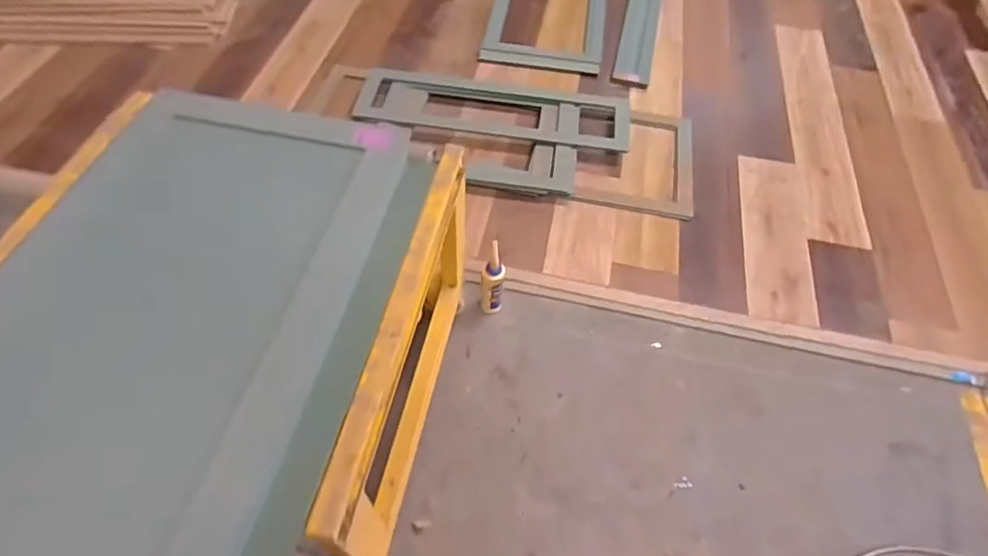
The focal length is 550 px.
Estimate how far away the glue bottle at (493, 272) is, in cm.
141.8
